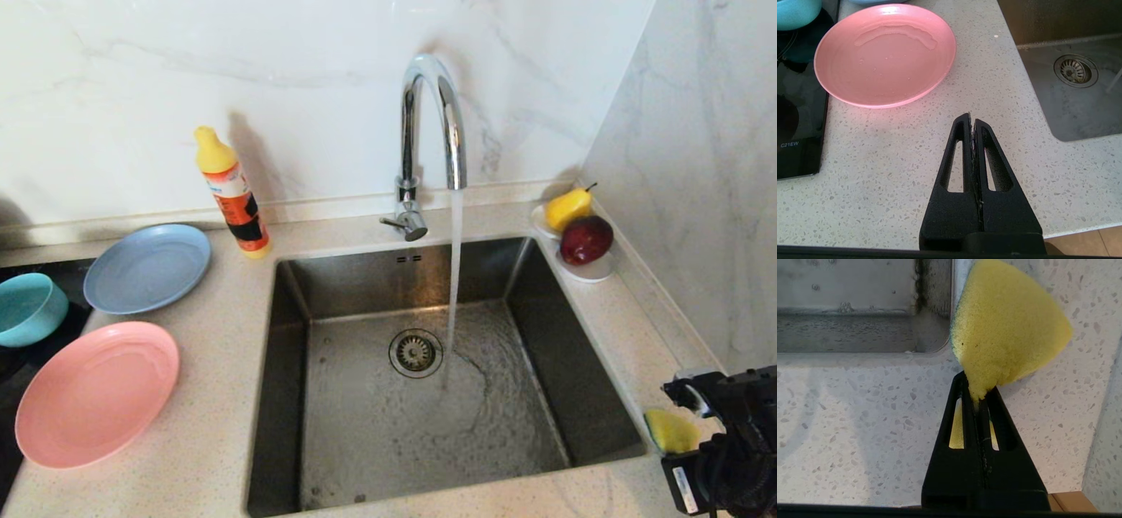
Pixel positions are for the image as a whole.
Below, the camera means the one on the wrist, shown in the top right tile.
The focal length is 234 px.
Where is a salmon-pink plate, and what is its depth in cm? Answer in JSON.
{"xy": [885, 54], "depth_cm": 36.8}
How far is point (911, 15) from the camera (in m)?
0.387
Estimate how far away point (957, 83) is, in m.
0.327
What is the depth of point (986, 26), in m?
0.385
